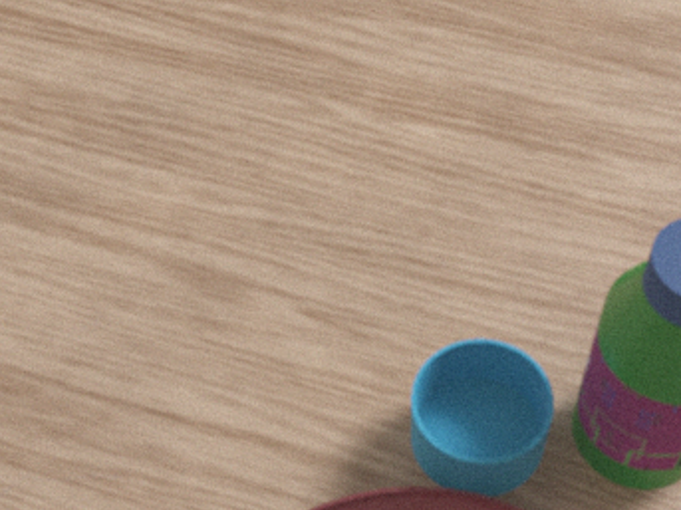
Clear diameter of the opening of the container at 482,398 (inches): 1.7 in
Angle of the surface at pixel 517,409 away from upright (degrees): 89°
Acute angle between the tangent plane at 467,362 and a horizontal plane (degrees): 90°
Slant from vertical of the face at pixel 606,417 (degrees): 0°
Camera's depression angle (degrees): 53°
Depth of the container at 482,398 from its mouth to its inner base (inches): 0.9 in
